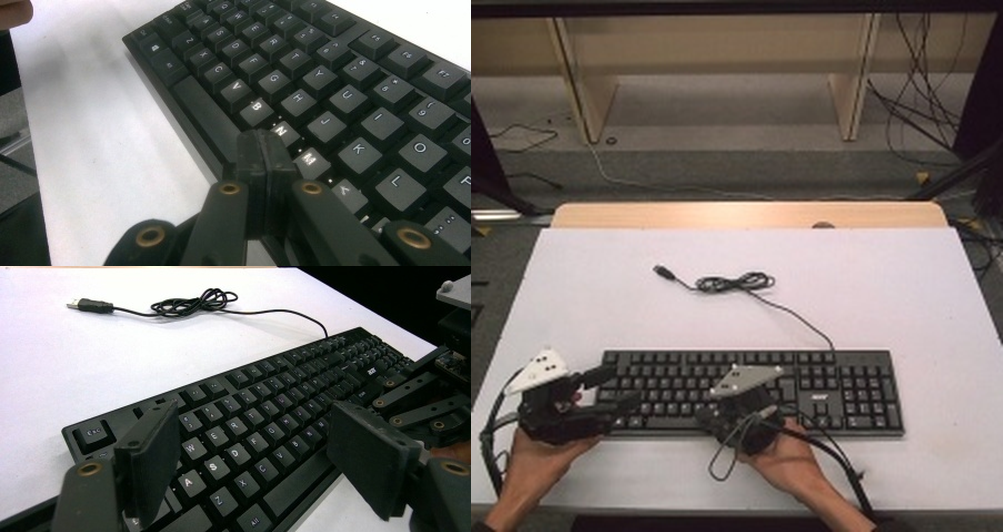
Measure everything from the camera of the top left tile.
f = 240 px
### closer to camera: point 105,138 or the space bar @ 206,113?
space bar @ 206,113

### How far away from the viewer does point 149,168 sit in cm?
14.0

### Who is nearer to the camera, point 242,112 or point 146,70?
point 242,112

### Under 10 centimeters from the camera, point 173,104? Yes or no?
No.

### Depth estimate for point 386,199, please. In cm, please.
9.1

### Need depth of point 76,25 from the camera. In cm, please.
23.6

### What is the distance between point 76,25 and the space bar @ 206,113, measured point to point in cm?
20.0

